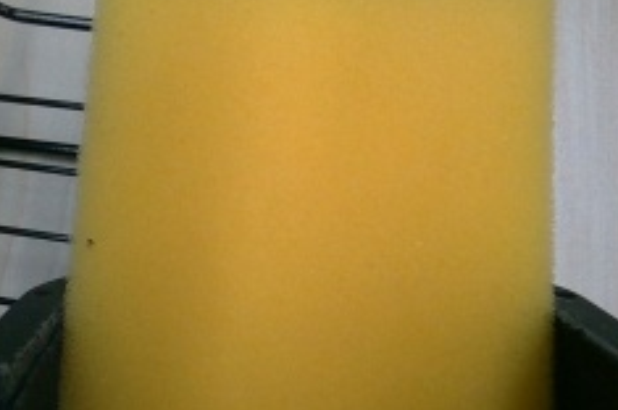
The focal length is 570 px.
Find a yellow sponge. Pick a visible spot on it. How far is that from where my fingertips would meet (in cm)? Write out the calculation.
Where the fingertips would meet: at (296, 306), depth ≈ 11.2 cm
Yellow sponge: at (309, 371), depth ≈ 7.6 cm
Ahead = object depth - fingertip depth = 7.6 - 11.2 = -3.6 cm
Right of the fingertips ≈ -0.2 cm
Down from the fingertips ≈ 0.7 cm
Distance = √(ahead² + right² + down²) = √((-3.6)² + (-0.2)² + 0.7²) = 3.7 cm
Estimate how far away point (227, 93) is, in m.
0.077
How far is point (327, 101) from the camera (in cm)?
7.7
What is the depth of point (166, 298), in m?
0.076
